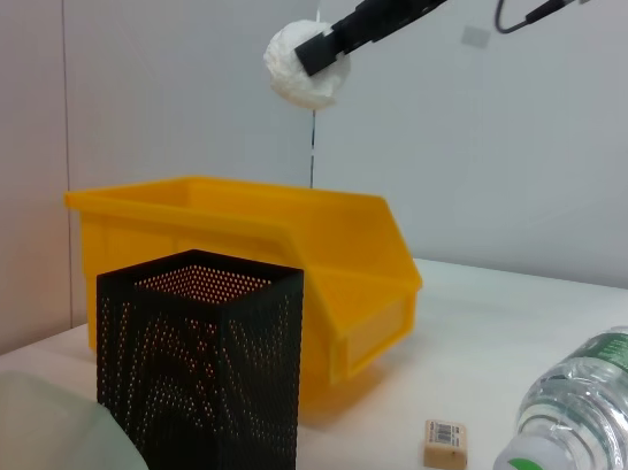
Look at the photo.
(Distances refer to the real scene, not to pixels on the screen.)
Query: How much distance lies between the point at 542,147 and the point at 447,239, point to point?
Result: They're about 15.4 cm apart.
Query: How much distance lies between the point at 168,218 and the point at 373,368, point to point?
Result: They're about 18.8 cm apart.
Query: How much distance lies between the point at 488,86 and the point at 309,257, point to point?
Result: They're about 38.0 cm apart.
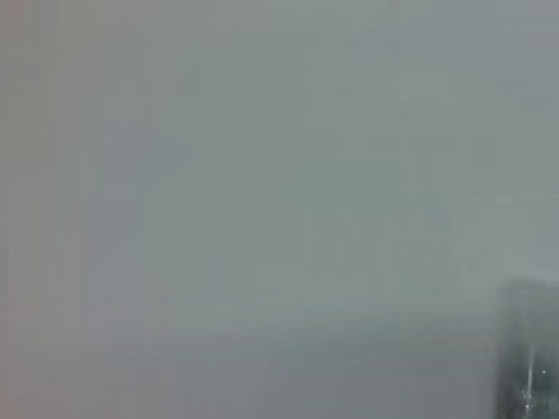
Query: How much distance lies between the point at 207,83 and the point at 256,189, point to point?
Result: They're about 2.9 cm apart.
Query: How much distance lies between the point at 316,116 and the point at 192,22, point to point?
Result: They're about 4.0 cm apart.
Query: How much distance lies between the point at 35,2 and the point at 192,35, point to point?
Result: They're about 4.2 cm apart.
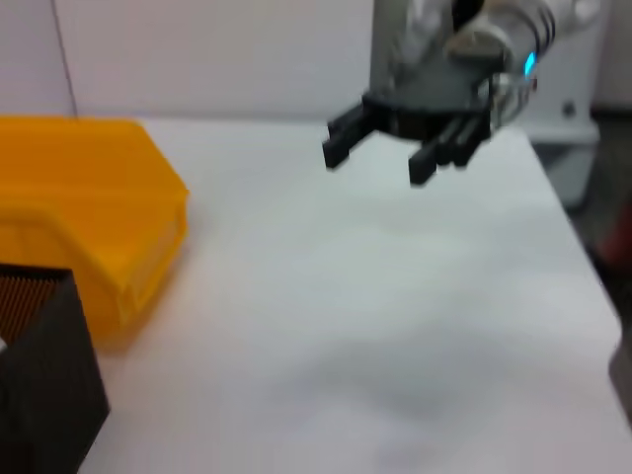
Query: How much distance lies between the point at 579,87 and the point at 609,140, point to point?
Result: They're about 86.5 cm apart.
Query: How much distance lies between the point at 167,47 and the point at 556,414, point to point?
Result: They're about 64.3 cm apart.
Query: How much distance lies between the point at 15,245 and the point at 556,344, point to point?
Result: They're about 36.6 cm apart.
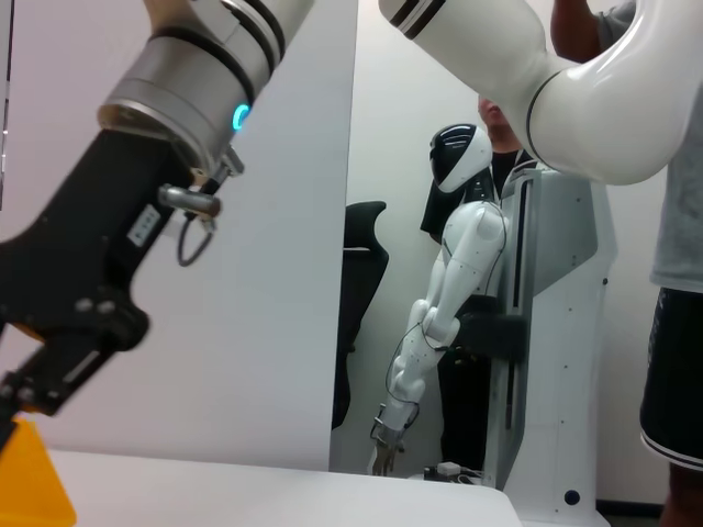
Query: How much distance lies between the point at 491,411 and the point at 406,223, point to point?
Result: They're about 78.6 cm apart.
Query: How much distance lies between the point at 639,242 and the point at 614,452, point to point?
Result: They're about 81.8 cm apart.
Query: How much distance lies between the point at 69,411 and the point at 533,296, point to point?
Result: They're about 144.3 cm apart.
